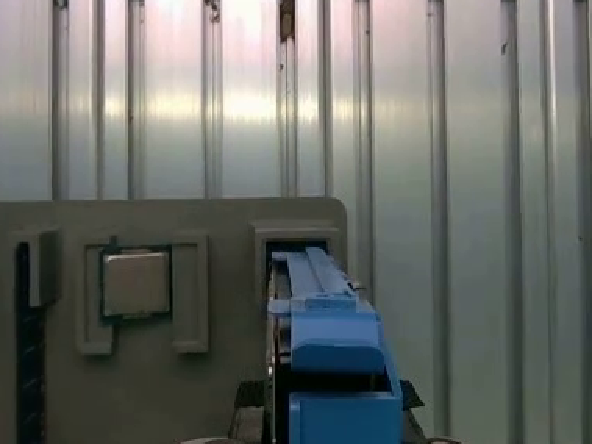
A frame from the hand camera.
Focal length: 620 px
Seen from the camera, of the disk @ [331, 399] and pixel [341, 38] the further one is pixel [341, 38].
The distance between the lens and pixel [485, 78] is 33.1 cm.
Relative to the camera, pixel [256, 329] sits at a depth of 32.1 cm.
